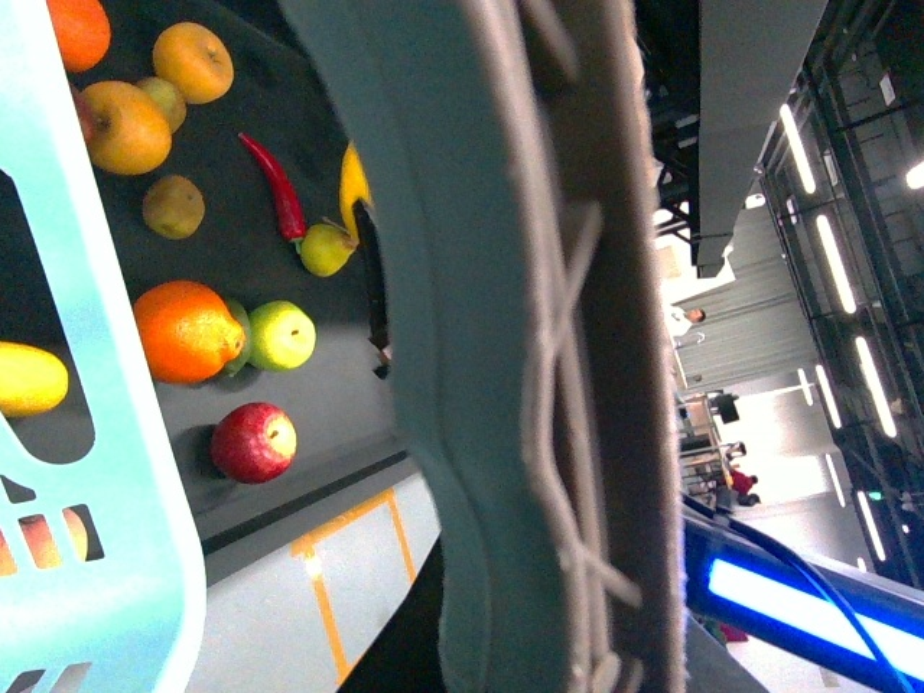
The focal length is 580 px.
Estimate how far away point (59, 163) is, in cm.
17.0
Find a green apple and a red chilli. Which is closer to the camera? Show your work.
Green apple: pixel (283, 335), depth ~ 60.8 cm
Red chilli: pixel (290, 217), depth ~ 74.2 cm
Depths: 60.8 < 74.2
Closer: green apple
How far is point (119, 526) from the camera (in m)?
0.199
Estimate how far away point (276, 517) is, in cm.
59.6
